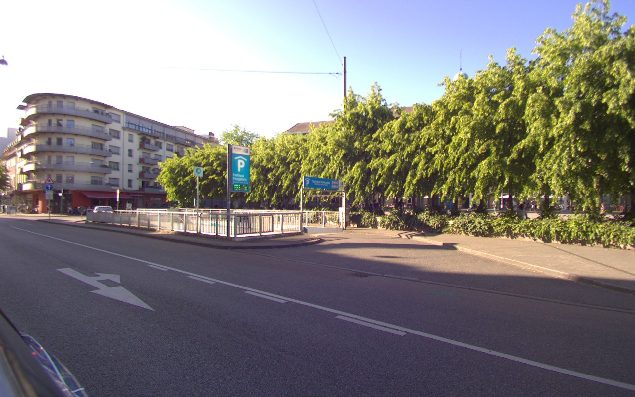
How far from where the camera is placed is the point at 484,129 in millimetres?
13090

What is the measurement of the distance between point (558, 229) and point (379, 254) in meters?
6.78

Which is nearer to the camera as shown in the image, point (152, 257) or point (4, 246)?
point (152, 257)

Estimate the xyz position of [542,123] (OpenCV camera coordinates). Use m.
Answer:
(7.64, -2.38, 10.96)

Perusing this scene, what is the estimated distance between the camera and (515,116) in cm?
1201

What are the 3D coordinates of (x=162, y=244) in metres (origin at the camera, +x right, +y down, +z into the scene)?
(-6.38, 1.93, 13.98)

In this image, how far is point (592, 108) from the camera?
1029 cm

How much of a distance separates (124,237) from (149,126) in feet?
189

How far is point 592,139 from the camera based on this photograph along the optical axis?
10.3 meters

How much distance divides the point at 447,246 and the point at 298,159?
1625cm

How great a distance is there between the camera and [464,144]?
13878mm

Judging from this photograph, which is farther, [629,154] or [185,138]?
[185,138]

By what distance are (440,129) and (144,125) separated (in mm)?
64627

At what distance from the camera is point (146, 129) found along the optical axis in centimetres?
6611

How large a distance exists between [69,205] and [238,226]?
6176 cm

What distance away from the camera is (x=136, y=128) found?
63638 millimetres

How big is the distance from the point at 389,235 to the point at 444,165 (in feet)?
13.8

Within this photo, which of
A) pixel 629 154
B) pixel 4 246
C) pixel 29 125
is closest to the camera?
pixel 629 154

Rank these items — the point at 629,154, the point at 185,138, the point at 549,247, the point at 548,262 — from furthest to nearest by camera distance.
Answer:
1. the point at 185,138
2. the point at 549,247
3. the point at 629,154
4. the point at 548,262

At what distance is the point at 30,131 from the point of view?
51.1m

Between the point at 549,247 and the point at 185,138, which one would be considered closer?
the point at 549,247

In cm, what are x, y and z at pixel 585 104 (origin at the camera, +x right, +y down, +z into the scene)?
(866, -288, 1048)

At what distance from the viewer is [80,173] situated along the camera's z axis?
53.0 metres
